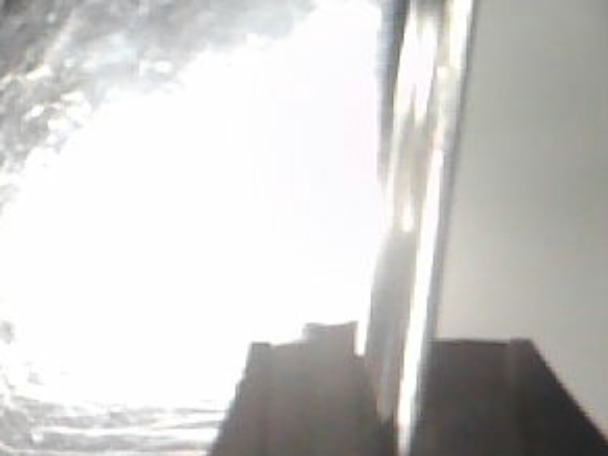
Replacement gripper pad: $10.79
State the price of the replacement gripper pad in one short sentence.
The replacement gripper pad costs $10.79.
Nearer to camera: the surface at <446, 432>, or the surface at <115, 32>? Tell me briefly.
Looks like the surface at <446, 432>.
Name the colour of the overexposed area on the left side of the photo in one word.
White
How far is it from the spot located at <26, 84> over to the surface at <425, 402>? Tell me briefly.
About 9.6 centimetres apart.
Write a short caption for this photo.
Dark gripper jaws at a shiny metallic edge
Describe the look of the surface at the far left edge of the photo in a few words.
Shiny, crinkled and silvery
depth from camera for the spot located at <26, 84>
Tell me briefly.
Roughly 16.6 centimetres from the viewpoint.
